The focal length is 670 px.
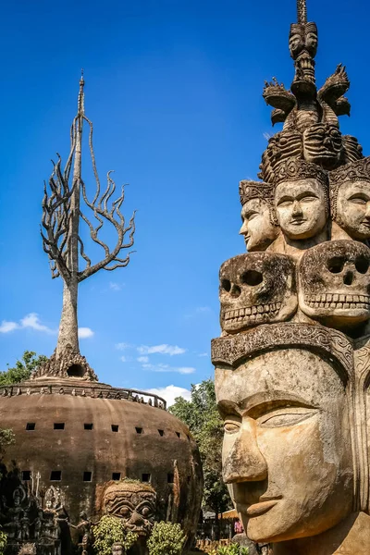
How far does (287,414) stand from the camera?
4590 mm

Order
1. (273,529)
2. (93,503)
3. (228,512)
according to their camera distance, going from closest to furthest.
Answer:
(273,529), (93,503), (228,512)

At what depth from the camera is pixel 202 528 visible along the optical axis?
35281 millimetres

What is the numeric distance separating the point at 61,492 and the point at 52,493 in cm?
32

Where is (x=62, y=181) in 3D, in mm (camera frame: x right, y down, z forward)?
(-5806, -4535, 31719)

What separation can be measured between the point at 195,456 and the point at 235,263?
22567 millimetres

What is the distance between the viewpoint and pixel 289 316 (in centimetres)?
489

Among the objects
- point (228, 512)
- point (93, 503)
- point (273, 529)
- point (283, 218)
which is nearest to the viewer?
point (273, 529)

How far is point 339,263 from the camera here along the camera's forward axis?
4.82m

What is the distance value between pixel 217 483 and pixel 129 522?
11.9 metres

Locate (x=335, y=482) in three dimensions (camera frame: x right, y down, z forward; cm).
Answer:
(99, 135, 441)

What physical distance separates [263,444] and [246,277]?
4.00 ft

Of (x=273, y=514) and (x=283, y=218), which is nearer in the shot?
(x=273, y=514)

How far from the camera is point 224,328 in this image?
16.9ft

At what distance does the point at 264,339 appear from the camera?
4.73 metres

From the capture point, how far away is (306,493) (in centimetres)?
437

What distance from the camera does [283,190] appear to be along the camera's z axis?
5.33 metres

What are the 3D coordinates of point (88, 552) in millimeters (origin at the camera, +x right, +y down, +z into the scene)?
(-3176, 9042, 22000)

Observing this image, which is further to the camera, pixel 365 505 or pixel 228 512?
pixel 228 512

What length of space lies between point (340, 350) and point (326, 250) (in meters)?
0.73

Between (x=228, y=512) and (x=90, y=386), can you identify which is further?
(x=228, y=512)

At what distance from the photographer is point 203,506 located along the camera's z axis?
40125 mm

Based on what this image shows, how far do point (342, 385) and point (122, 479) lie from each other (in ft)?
65.1
